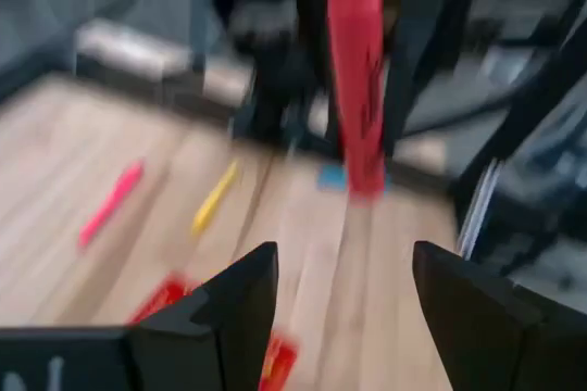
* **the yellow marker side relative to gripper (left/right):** Left.
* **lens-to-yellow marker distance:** 18.7 in.
